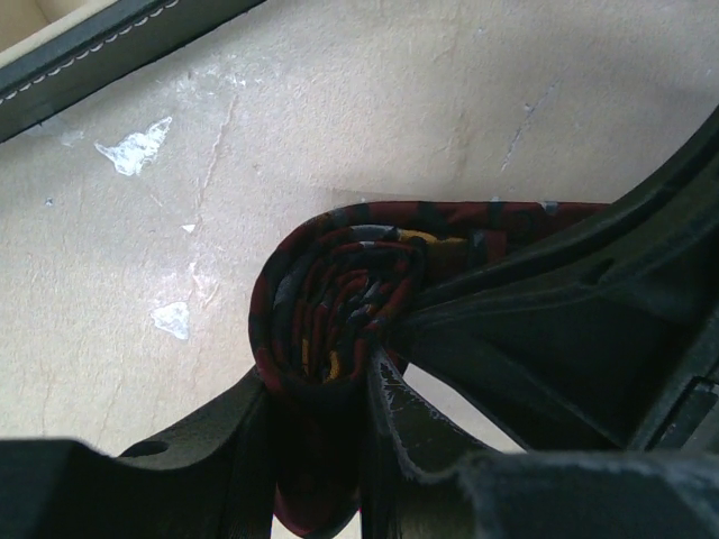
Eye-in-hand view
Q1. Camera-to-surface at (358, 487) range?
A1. The picture puts the surface at (358, 487) at a depth of 5.2 inches.

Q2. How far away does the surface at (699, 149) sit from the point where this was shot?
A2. The distance from the camera to the surface at (699, 149) is 4.5 inches.

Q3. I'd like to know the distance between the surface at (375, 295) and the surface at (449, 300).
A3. Taking depth into account, the surface at (375, 295) and the surface at (449, 300) are 1.0 inches apart.

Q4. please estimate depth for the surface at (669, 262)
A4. The range from the camera to the surface at (669, 262) is 4.0 inches.

